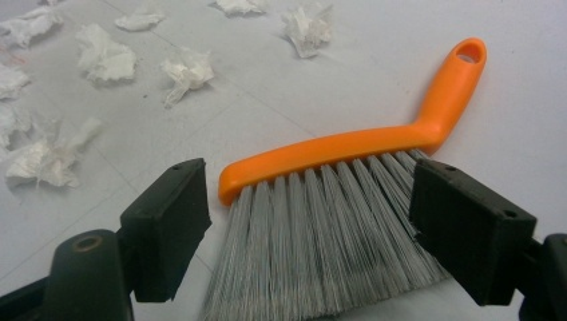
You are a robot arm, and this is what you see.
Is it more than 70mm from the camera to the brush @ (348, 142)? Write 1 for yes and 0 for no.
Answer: 1
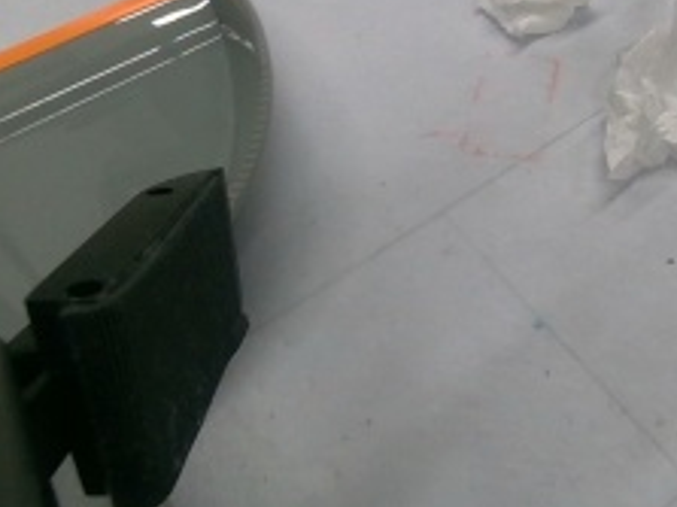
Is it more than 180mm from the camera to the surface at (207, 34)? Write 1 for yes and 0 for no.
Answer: 1
